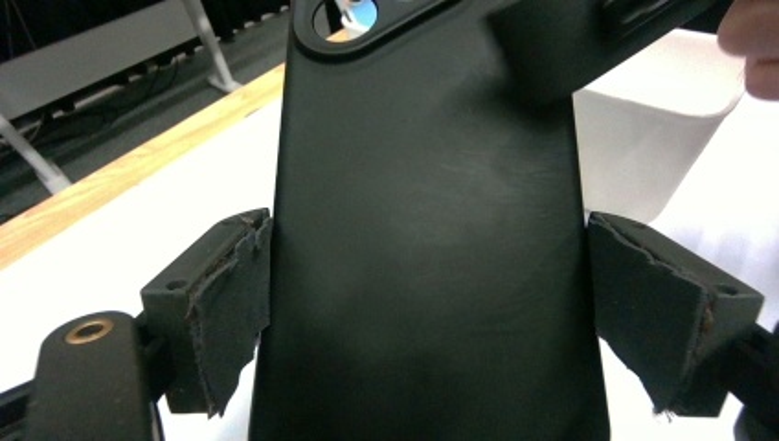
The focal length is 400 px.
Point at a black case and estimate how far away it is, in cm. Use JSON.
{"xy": [430, 344], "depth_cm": 7.8}
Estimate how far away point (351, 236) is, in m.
0.083
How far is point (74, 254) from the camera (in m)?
0.307
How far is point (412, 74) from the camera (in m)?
0.093
